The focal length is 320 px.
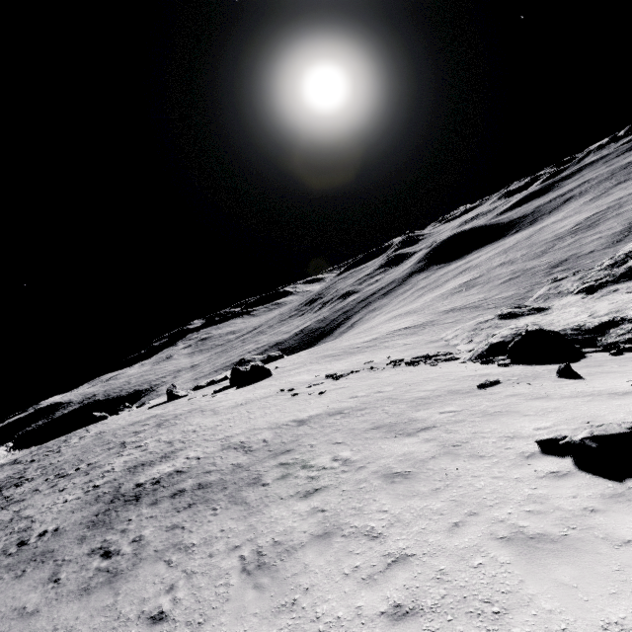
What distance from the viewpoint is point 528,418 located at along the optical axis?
9234 millimetres

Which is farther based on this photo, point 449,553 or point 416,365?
point 416,365

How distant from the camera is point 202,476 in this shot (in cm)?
1430

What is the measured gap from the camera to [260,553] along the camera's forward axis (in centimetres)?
785

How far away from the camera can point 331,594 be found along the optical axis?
5797 mm

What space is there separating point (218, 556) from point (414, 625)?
19.5ft

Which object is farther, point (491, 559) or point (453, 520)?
point (453, 520)

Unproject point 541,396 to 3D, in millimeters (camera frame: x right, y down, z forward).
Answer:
(7654, 2730, 10719)

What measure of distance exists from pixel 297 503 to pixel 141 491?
34.7 ft

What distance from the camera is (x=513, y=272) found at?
63.5 m

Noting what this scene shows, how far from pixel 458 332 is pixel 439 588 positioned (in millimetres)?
33475

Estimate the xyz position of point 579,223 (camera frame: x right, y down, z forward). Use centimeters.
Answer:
(6158, -2160, 7394)

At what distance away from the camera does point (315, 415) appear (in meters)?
17.7

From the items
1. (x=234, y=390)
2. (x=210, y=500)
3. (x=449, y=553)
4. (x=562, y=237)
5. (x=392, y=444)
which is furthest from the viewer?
(x=562, y=237)

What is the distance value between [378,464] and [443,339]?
29.9 meters

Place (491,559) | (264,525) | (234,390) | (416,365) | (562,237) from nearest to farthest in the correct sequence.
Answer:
1. (491,559)
2. (264,525)
3. (416,365)
4. (234,390)
5. (562,237)

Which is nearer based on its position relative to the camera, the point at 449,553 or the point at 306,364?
the point at 449,553

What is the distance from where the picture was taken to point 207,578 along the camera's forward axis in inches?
305

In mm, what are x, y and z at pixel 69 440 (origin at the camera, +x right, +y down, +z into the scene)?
(-32089, 16270, 41156)

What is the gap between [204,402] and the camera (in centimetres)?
3397

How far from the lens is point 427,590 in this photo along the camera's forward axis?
4.97 metres

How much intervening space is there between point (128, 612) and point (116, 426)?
1415 inches

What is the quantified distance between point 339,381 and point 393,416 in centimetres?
1291
